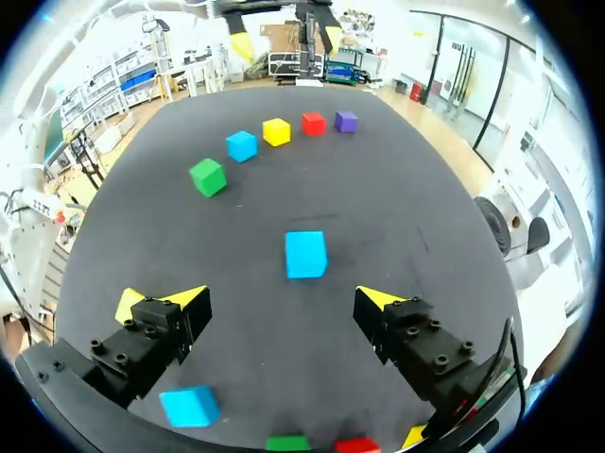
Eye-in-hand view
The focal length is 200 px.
Does a 60 millimeters opening suffice to grasp the small blue cube at pixel <305, 245> across its width? True or false?
True.
In this image, which is closer: the yellow cube at pixel <276, 129> or the small blue cube at pixel <305, 245>?
The small blue cube is nearer.
